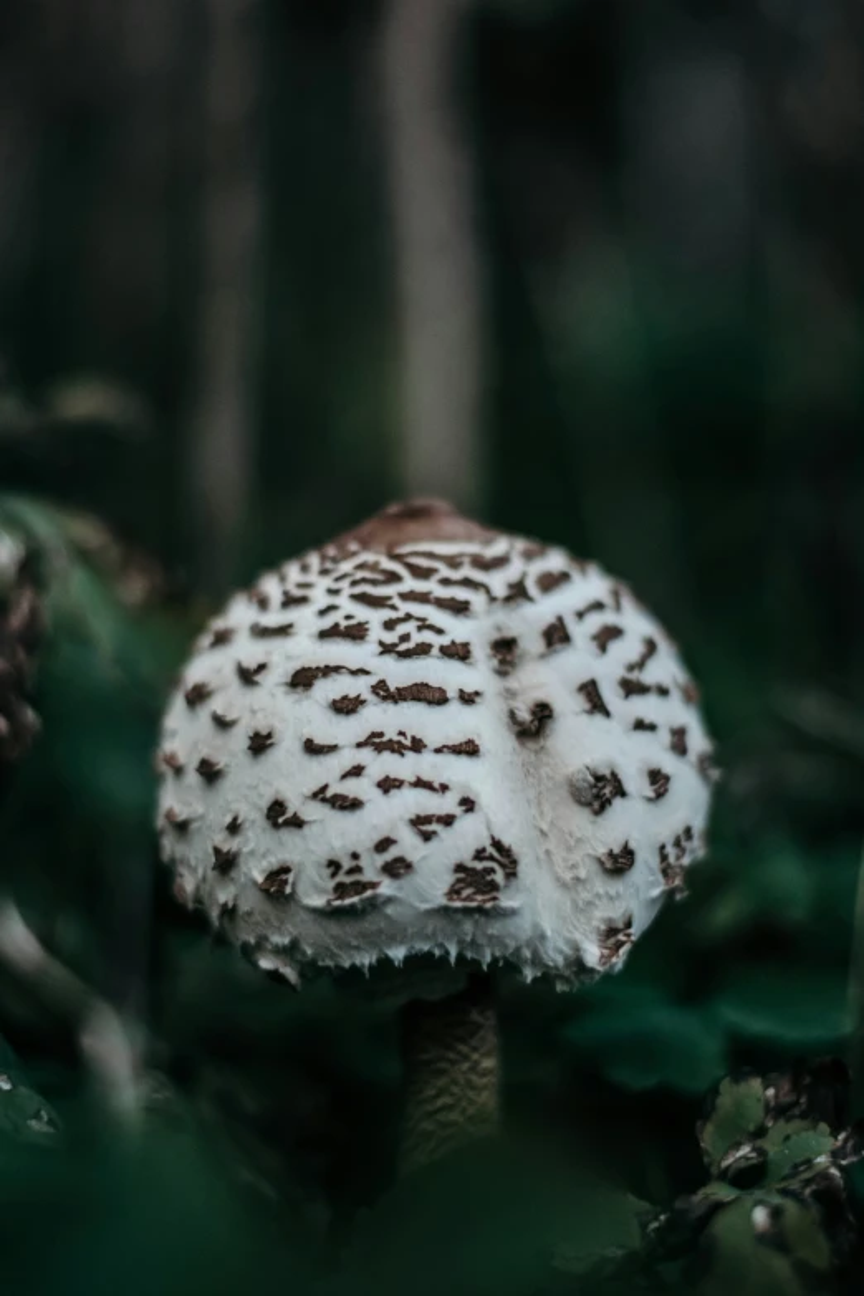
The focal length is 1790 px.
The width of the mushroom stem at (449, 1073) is 1.4 cm.
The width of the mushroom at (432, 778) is 7.9 cm.
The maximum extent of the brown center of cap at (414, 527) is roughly 2.6 cm.
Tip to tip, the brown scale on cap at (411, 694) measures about 1.1 cm.
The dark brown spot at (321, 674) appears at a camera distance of 25.5 cm.
